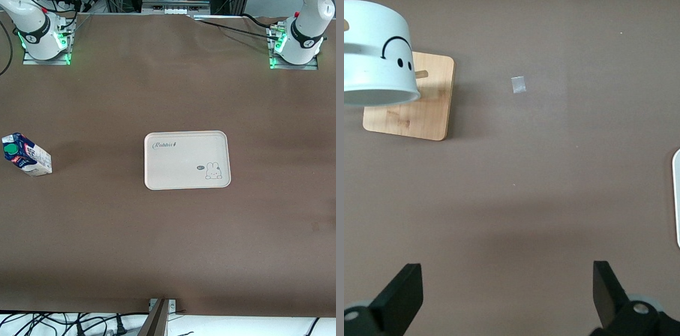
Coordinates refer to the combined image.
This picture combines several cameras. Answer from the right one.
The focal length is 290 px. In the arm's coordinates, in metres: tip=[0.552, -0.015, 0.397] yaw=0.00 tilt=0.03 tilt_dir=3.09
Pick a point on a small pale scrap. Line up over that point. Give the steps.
Small pale scrap: at (519, 85)
Spot straight below the gripper: (528, 173)
Error right in the picture ≈ -0.015 m
Error up in the picture ≈ 0.169 m
Picture right, in the arm's axes = (cos(yaw), sin(yaw)) = (cos(0.00), sin(0.00)) = (1.000, 0.000)
Picture up, in the arm's axes = (-sin(yaw), cos(yaw)) = (0.000, 1.000)
Move = error right · picture right + error up · picture up = -0.015 · (1.000, 0.000) + 0.169 · (0.000, 1.000) = (-0.015, 0.169) m
Goal = tip + move = (0.552, -0.015) + (-0.015, 0.169) = (0.537, 0.154) m
Distance to move = √((-0.015)² + 0.169²) = 0.170 m
Lined up already (within 0.02 m)? 0.170 ≥ 0.02, so no
